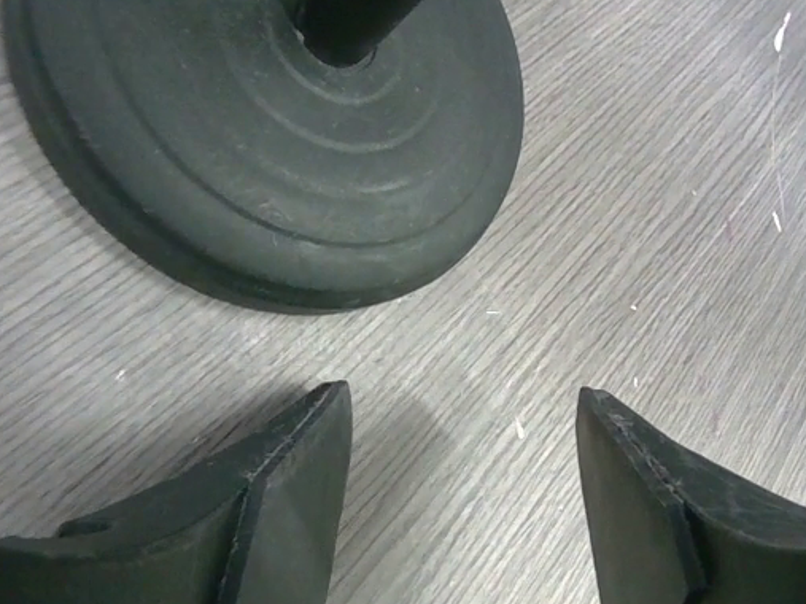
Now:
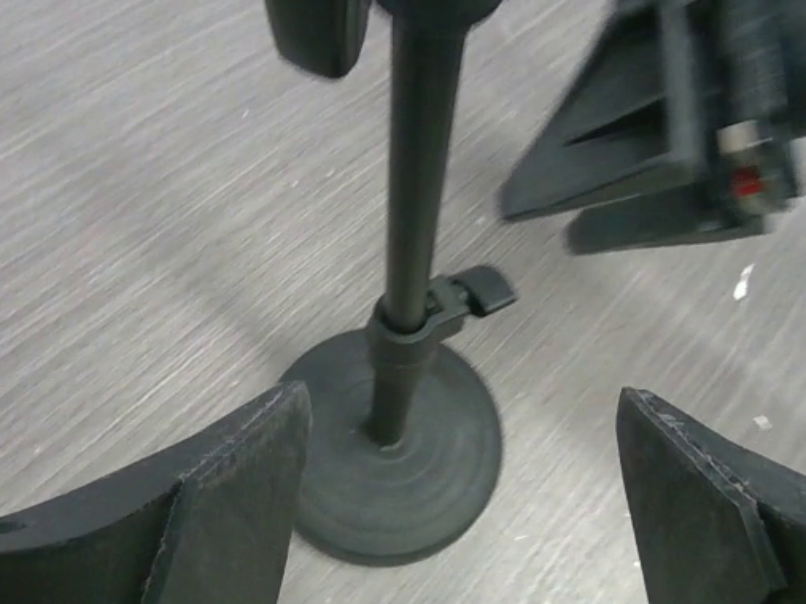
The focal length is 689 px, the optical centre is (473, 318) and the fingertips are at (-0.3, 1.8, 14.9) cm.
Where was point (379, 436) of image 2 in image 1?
[328, 43]
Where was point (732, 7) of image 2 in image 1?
out of view
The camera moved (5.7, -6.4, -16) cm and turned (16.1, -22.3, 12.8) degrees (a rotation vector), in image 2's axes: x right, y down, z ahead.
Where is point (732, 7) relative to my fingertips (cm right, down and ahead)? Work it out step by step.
Match in image 1: out of view, so can't triangulate
Depth ≈ 22.2 cm
Right of the camera = (x − centre x) × depth ÷ focal length = (732 − 473) × 22.2 ÷ 689 = 8.3 cm
Down from the camera = (y − centre y) × depth ÷ focal length = (7 − 318) × 22.2 ÷ 689 = -10.0 cm
Offset = (right, down, depth) − fingertips = (8.3, -10.0, 22.2) − (-0.3, 1.8, 14.9) = (8.6, -11.8, 7.3) cm
Would closing now pinch that exact spot? no
